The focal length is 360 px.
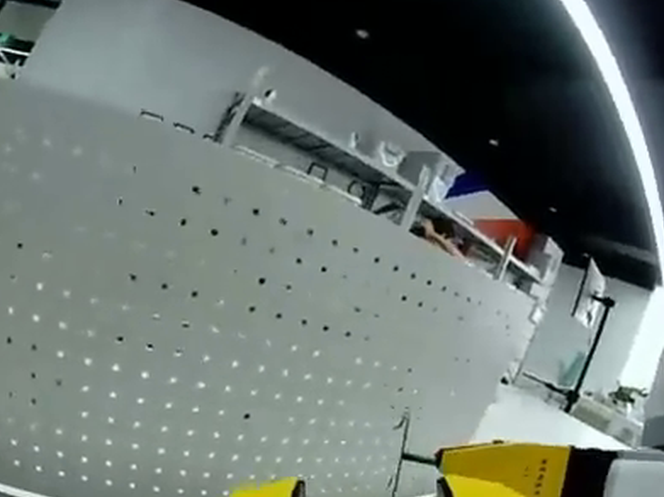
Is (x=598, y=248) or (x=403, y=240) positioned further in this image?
(x=598, y=248)

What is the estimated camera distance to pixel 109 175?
0.227 metres

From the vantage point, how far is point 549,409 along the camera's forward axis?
1461 millimetres

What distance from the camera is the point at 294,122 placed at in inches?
91.06

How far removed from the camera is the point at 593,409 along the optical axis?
2.267 m

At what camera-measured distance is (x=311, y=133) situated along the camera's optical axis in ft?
7.912

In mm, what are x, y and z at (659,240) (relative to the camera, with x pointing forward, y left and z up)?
(2613, -3383, 283)

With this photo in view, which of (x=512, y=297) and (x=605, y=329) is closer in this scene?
(x=512, y=297)

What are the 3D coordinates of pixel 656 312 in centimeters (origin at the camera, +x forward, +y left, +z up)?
(372.2, -485.9, -72.3)

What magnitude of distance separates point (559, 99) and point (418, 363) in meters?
2.767

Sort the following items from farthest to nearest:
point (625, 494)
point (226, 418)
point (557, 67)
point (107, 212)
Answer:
point (557, 67)
point (226, 418)
point (107, 212)
point (625, 494)

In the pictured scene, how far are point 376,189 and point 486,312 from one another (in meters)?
3.015

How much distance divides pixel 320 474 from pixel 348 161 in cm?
265.6

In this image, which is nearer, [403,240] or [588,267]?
[403,240]

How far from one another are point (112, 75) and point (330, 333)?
2725 mm

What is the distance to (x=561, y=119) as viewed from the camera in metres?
2.408

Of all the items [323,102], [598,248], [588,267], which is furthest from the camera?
[598,248]

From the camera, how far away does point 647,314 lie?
3821 millimetres

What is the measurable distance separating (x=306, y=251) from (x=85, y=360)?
0.212 meters

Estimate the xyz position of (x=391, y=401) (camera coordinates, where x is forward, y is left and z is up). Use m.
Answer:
(0.391, -0.069, -0.178)

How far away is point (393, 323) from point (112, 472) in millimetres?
331

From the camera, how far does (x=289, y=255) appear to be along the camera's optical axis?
305 mm

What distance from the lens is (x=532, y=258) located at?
4399 millimetres
